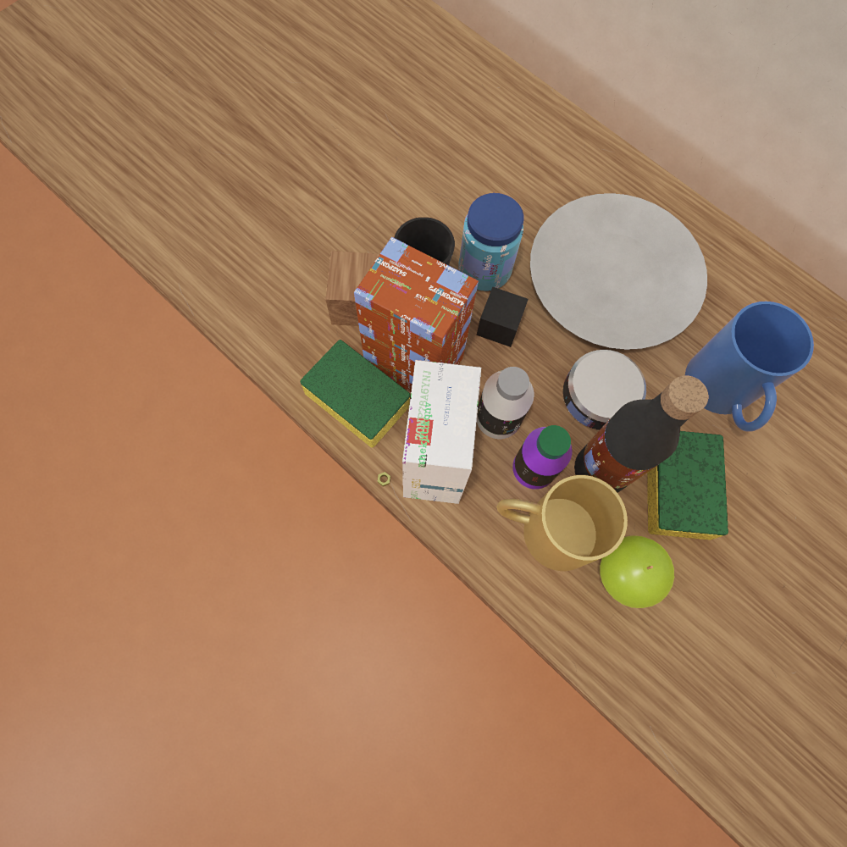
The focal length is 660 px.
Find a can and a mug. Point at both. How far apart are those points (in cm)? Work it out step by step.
Can: pixel (601, 386), depth ≈ 70.7 cm
Mug: pixel (763, 346), depth ≈ 71.4 cm
Offset in the image plane ≈ 18.3 cm
Depth offset = 71.4 - 70.7 = 0.7 cm
Distance = √(offset in the image plane² + depth offset²) = √(18.3² + 0.7²) = 18.3 cm
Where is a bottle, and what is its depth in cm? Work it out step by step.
Location: (542, 456)
Edges: (525, 440), (560, 472)
Size in the image = √((560 - 525)² + (472 - 440)²) = 47 px
Actual size ≈ 4.5 cm
Distance = focal length × actual size / size in the image = 660 × 4.5 / 47 = 63.2 cm
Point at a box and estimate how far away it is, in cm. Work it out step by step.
Location: (440, 431)
Edges: (407, 428), (474, 436)
Size in the image = √((474 - 407)² + (436 - 428)²) = 67 px
Actual size ≈ 5.8 cm
Distance = focal length × actual size / size in the image = 660 × 5.8 / 67 = 57.1 cm
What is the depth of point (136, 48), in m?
0.881
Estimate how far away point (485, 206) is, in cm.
69.0
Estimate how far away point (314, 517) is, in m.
1.562
